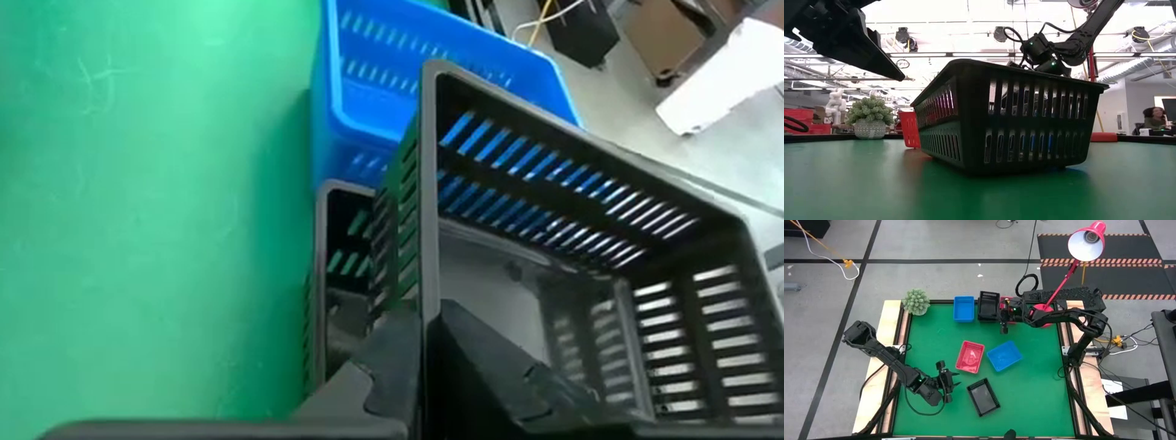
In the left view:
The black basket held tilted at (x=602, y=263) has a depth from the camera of 22.6 cm.
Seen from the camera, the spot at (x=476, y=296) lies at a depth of 18.5 cm.
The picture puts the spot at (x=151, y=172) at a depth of 20.9 cm.
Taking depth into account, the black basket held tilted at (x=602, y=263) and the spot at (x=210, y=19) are 24.6 cm apart.
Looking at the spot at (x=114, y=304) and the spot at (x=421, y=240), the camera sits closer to the spot at (x=421, y=240).
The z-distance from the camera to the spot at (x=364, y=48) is 28.2 cm.
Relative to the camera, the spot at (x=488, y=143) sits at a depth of 16.4 cm.
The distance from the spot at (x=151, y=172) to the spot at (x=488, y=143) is 14.2 cm.
